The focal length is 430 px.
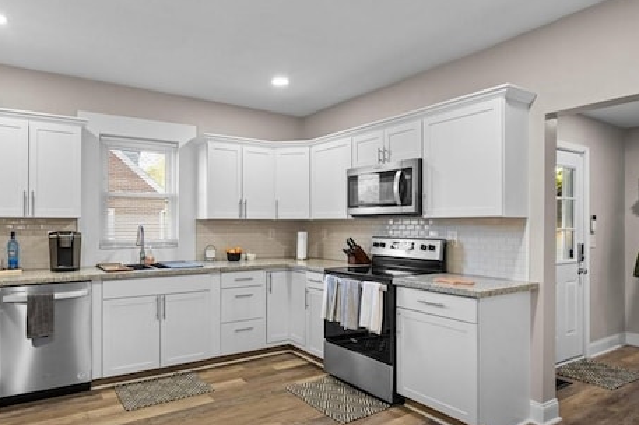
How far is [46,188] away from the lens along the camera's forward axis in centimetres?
340

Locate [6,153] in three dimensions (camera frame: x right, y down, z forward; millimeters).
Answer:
(-2545, -484, 3213)

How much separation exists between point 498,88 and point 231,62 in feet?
6.83

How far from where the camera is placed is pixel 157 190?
14.4ft

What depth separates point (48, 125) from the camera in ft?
11.2

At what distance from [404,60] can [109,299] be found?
3.19 meters

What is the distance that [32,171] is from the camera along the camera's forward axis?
3336mm

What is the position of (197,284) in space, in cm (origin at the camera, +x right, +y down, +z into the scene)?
(-115, 68, 388)

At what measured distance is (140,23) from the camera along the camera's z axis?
284cm

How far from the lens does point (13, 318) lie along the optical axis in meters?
2.92

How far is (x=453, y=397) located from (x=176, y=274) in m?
2.41

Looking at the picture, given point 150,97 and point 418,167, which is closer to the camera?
point 418,167

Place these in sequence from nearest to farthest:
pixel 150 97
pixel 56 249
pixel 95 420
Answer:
pixel 95 420 < pixel 56 249 < pixel 150 97

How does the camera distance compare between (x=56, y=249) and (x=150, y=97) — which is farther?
(x=150, y=97)

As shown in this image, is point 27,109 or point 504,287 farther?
point 27,109

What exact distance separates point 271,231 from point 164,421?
265 cm

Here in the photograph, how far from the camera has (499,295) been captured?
2.92m

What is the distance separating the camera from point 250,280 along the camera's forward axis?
4.23 metres

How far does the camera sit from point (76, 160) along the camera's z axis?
3.54 m

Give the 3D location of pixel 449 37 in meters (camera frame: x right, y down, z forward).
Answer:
(0.93, -1.28, 3.29)

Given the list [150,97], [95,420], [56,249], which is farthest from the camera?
[150,97]

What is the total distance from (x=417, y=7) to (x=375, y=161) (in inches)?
56.4

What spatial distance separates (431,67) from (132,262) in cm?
334
